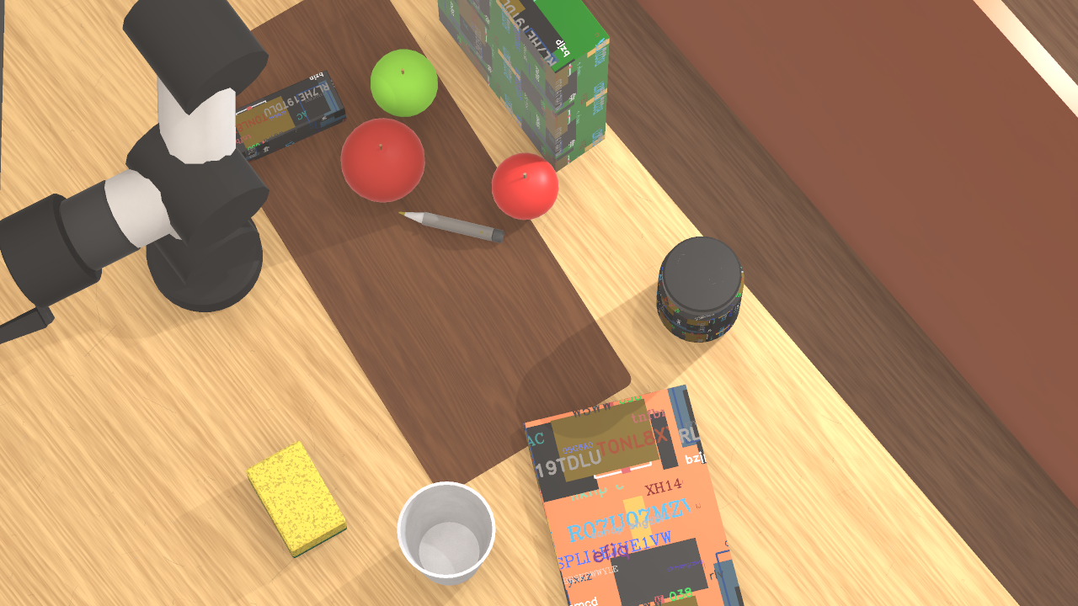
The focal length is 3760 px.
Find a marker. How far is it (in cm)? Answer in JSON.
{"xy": [456, 225], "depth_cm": 355.8}
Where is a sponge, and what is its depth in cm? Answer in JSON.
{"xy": [296, 499], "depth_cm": 346.8}
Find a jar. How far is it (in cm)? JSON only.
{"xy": [700, 289], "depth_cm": 344.6}
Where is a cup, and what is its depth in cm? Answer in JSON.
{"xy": [446, 532], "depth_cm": 349.0}
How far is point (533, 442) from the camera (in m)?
3.505
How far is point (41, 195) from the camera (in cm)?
358.2
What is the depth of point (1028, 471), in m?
4.355
